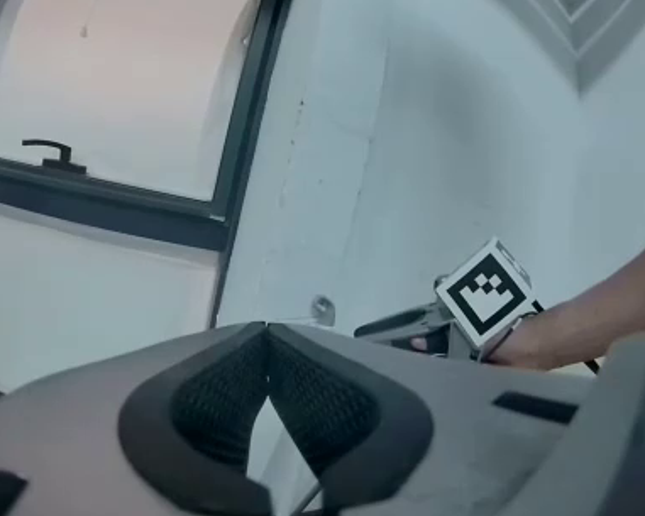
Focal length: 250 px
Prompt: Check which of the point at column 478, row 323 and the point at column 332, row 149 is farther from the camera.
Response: the point at column 332, row 149

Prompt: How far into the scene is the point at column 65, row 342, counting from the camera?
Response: 51.2 cm

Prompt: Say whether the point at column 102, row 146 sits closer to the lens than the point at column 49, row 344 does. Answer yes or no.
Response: yes

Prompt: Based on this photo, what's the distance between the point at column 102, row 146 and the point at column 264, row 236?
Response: 49.1 cm

